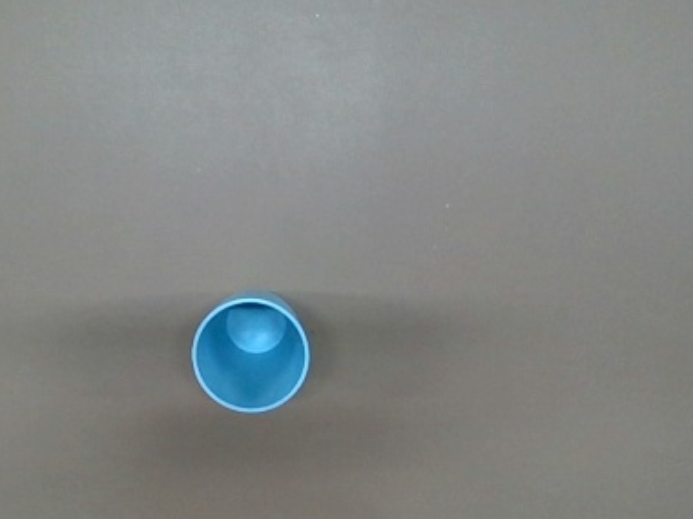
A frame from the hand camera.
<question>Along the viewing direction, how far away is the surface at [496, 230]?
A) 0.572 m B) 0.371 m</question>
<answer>A)</answer>
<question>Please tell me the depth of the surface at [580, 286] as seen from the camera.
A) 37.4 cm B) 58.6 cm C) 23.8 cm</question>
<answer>B)</answer>
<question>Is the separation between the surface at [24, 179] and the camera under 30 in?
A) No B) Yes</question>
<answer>B)</answer>
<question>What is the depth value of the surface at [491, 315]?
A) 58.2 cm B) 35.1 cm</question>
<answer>A)</answer>
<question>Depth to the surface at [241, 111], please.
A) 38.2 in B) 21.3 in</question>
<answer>B)</answer>
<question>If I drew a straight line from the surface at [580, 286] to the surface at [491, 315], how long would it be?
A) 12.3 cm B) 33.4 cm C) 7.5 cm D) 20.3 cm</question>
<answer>C)</answer>
